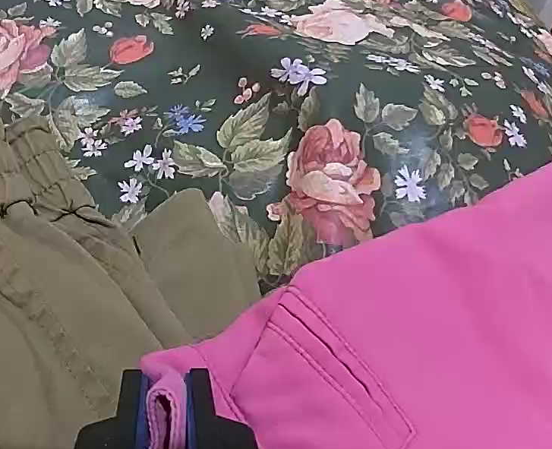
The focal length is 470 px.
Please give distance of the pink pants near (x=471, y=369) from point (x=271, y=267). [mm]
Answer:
Roughly 83 millimetres in a straight line.
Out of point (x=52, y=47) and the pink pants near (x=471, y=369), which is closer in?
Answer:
The closer one is the pink pants near (x=471, y=369).
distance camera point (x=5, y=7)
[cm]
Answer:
Looks like 25.7 centimetres.
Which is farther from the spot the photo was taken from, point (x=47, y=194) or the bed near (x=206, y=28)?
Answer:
The bed near (x=206, y=28) is further away.
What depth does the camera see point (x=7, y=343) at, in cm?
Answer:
About 11.2 centimetres from the camera.
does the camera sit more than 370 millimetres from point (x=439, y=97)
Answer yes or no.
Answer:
No.
